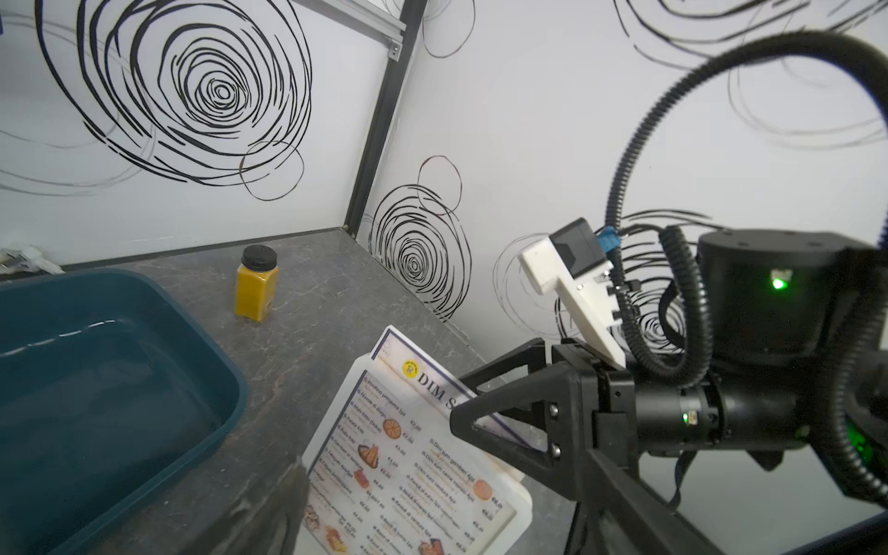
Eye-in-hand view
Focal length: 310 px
Question: need to line the fingers up with the menu seen at <399, 456>, which way, left or right?
Answer: left

Question: How much farther forward along the approach axis is the menu seen at <399, 456> than the fingertips (millimeters)? Number only.
Answer: 96

Question: How big a vertical shift, in the gripper frame, aims the gripper at the menu seen at <399, 456> (millimeters)? Number only. Count up as positive.
Answer: -136

